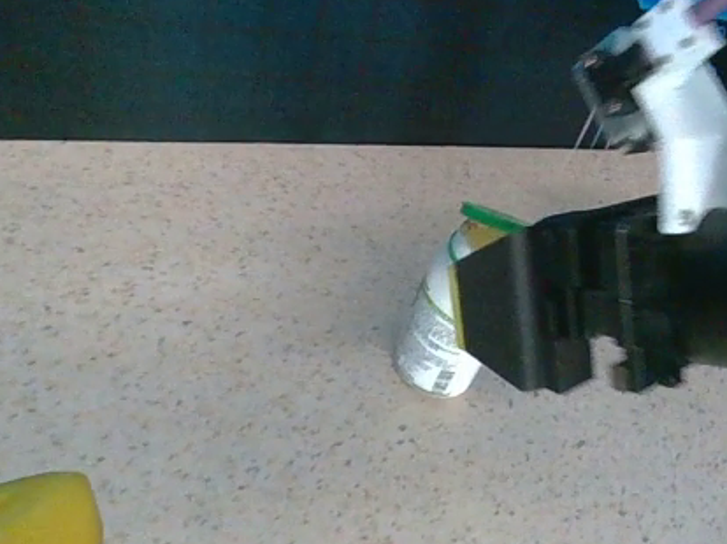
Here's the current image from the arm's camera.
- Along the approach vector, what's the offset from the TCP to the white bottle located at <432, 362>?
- 0.241 metres.
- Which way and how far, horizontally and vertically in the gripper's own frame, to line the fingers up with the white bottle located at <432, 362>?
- 0.004 metres right, then 0.145 metres down.
